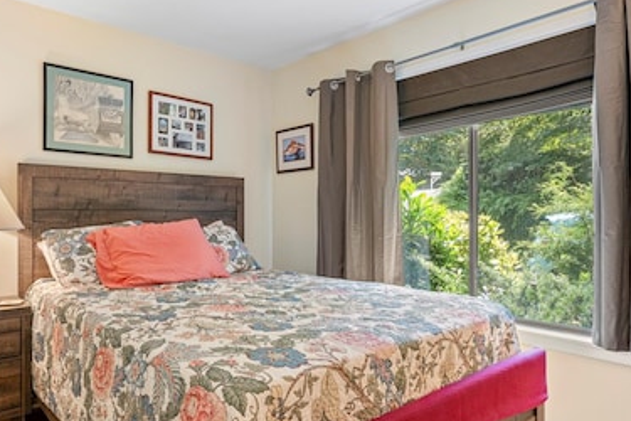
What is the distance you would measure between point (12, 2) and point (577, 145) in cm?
310

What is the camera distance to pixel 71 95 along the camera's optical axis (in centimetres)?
259

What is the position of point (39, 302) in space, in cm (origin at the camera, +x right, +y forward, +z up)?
(-132, 197, -44)

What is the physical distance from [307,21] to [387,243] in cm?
149

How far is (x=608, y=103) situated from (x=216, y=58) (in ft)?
8.07

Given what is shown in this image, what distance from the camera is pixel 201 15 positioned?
2779mm

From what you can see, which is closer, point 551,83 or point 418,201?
point 551,83

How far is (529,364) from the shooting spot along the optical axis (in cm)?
188

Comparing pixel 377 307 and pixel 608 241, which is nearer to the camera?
pixel 377 307

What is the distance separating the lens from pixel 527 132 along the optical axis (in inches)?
103

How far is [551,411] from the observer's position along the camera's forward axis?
242 centimetres

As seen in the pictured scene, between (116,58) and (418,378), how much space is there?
2.61m

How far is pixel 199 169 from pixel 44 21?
1349 millimetres

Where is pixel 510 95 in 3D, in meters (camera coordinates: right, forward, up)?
(0.97, 2.56, 0.59)

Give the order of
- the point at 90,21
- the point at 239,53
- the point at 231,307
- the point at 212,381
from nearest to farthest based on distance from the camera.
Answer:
the point at 212,381 < the point at 231,307 < the point at 90,21 < the point at 239,53

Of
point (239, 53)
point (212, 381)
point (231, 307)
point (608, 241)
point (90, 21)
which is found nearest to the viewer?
point (212, 381)

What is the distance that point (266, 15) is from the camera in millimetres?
2847

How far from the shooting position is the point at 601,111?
85.8 inches

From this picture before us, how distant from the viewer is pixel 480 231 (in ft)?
9.08

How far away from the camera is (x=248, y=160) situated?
3641mm

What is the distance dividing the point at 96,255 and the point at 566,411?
96.9 inches

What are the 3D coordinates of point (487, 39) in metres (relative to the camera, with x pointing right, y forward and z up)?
(0.88, 2.65, 0.90)

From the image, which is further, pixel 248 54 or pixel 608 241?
pixel 248 54
